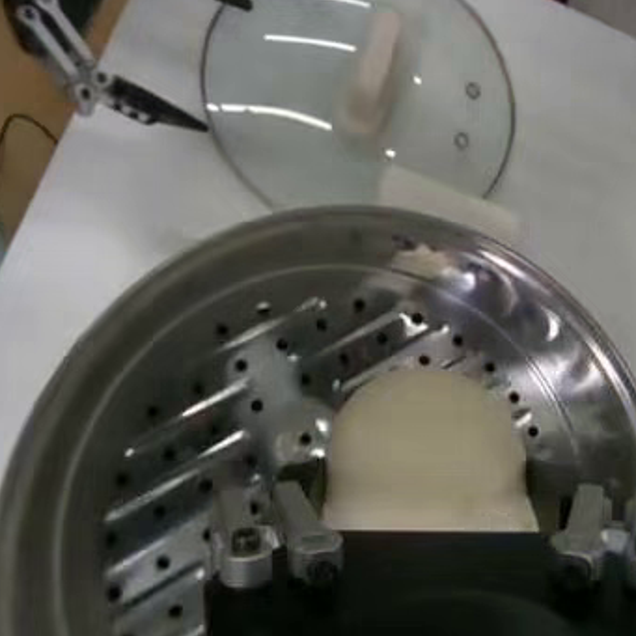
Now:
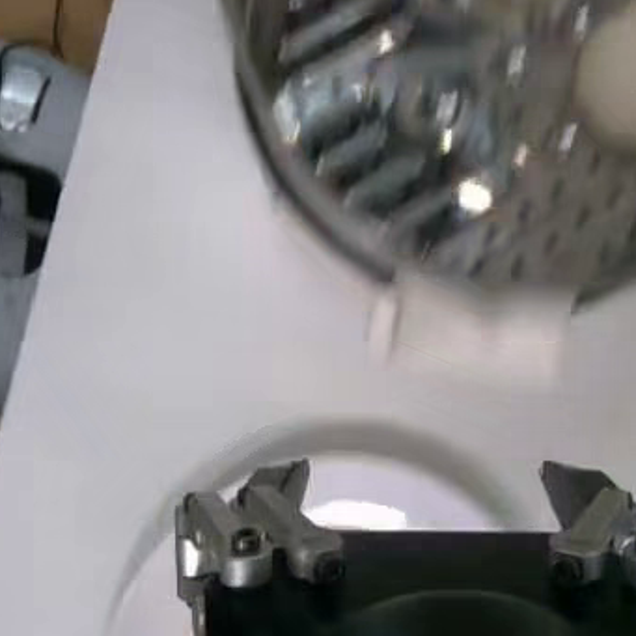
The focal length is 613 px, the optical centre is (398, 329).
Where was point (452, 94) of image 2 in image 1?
hidden
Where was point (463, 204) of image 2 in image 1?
out of view
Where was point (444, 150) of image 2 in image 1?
out of view
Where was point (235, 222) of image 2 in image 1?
hidden
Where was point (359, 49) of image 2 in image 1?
[195, 512]
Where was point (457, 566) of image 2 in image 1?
on the gripper
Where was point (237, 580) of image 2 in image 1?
on the gripper
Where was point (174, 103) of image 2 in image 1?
hidden
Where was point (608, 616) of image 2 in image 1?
on the gripper
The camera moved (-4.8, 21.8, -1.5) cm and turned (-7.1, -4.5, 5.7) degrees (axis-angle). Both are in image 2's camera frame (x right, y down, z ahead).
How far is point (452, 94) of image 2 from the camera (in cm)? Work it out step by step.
Same point in image 1: hidden, so can't triangulate
Depth by eye ≈ 34.3 cm
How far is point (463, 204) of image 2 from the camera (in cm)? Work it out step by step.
Same point in image 1: out of view, so can't triangulate
Depth by eye ≈ 33.9 cm
